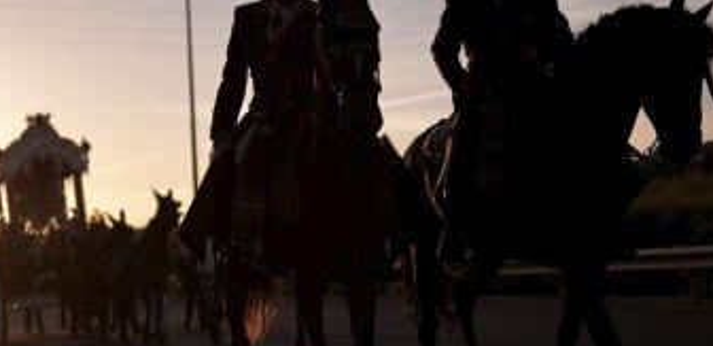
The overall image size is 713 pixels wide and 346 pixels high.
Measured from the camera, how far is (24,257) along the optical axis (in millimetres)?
31312

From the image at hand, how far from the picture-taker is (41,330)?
100 feet

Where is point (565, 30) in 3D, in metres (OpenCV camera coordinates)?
(1.31, -0.90, 8.28)

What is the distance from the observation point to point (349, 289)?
290 inches

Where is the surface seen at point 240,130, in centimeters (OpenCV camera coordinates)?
(-71, -26, 796)

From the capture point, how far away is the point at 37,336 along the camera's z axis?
30.6 metres

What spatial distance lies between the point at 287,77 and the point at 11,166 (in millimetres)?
29818

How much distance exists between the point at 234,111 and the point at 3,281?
24321 mm

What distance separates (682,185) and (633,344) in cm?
2791

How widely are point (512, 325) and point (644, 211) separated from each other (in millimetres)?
14157

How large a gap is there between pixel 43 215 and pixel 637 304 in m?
19.2

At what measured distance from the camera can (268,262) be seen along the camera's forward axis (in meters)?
7.60

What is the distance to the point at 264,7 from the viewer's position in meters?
8.00

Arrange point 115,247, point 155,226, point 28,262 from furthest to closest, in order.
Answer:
1. point 28,262
2. point 115,247
3. point 155,226

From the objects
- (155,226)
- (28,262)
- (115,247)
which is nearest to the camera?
(155,226)

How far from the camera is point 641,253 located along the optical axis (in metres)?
24.1

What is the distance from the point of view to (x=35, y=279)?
102 feet

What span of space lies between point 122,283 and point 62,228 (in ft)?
18.8

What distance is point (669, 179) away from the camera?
1769 inches

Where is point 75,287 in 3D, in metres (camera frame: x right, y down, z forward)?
(-6.07, 2.48, 28.04)

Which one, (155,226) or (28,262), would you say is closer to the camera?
(155,226)
